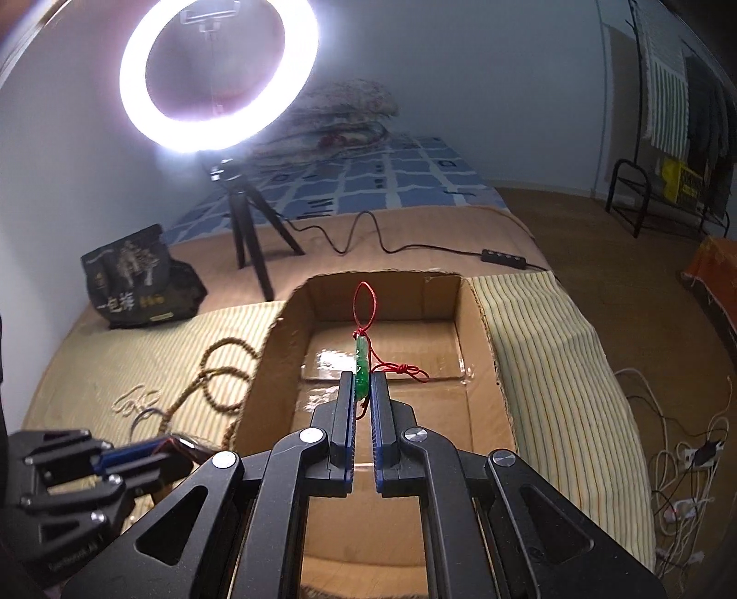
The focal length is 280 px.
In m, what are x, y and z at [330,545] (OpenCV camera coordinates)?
(-0.022, 0.170, 0.148)

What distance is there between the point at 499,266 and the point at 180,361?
0.45 metres

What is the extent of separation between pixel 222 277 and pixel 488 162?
1548 millimetres

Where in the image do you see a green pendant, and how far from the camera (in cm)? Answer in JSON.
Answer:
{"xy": [360, 367], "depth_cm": 12.4}

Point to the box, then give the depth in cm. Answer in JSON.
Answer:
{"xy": [479, 350], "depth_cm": 21.3}

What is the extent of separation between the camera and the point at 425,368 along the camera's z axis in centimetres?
25.3

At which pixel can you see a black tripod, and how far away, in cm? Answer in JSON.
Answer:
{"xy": [249, 231], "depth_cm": 35.2}

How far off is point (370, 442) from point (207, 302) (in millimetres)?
326

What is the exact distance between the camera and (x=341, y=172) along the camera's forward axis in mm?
852

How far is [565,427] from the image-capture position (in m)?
0.19

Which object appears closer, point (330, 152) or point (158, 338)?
point (158, 338)

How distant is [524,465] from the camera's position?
0.06 m

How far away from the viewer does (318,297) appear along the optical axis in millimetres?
296

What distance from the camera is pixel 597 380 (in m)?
0.21

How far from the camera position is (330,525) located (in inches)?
6.33

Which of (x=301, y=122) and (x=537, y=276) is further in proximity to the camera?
(x=301, y=122)

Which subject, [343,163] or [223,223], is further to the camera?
[343,163]

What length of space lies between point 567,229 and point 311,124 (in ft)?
4.03

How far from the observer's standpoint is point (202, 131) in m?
0.26

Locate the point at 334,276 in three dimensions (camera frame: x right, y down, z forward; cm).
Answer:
(-2.8, -3.0, 28.2)
